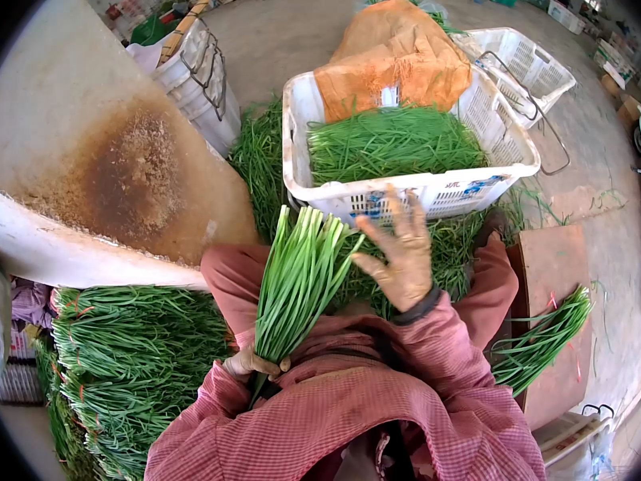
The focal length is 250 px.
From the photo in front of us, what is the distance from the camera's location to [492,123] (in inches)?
23.33

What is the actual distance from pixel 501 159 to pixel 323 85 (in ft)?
2.04

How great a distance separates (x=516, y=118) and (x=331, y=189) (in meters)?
0.59

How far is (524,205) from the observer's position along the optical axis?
75.2 cm

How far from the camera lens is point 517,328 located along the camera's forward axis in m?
0.55

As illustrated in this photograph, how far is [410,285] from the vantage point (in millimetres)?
272

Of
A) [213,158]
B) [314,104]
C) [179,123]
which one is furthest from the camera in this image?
[314,104]

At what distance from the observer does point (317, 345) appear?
0.41 m

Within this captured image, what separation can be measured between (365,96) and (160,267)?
79.7cm

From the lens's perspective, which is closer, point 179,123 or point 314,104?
point 179,123

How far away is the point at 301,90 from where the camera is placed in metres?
0.69

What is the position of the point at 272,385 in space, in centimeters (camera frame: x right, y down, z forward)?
(-8.0, 23.1, 33.9)

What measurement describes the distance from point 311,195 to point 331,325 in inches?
10.62

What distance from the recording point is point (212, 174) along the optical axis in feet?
2.06

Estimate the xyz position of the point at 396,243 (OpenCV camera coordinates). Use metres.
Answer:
(0.089, 0.004, 0.278)

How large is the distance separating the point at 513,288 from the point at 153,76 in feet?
3.66

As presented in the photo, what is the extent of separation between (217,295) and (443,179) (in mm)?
543

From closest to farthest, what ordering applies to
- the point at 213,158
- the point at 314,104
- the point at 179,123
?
the point at 179,123, the point at 213,158, the point at 314,104

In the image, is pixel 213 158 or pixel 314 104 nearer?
pixel 213 158

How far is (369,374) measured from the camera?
254 millimetres

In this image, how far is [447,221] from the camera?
793 mm

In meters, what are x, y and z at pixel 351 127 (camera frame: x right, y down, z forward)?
(0.102, -0.387, 0.776)
